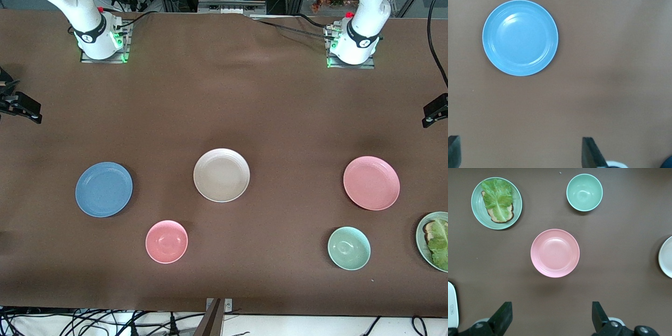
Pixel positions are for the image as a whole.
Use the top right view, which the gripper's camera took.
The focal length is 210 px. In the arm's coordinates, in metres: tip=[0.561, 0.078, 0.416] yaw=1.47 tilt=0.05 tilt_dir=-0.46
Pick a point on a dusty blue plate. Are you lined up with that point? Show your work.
Dusty blue plate: pixel (520, 38)
Where the gripper would land: (534, 64)
Gap right in the picture ≈ -0.034 m
Gap up in the picture ≈ 0.072 m
Picture right, in the arm's axes = (cos(yaw), sin(yaw)) = (cos(1.47), sin(1.47)) = (0.101, 0.995)
Picture up, in the arm's axes = (-sin(yaw), cos(yaw)) = (-0.995, 0.101)
Move = gap right × picture right + gap up × picture up = -0.034 × (0.101, 0.995) + 0.072 × (-0.995, 0.101) = (-0.075, -0.027) m
New position = tip + move = (0.561, 0.078) + (-0.075, -0.027) = (0.486, 0.051) m
Length of the move = √((-0.075)² + (-0.027)²) = 0.080 m
Lined up (within 0.02 m)? 0.080 ≥ 0.02, so no
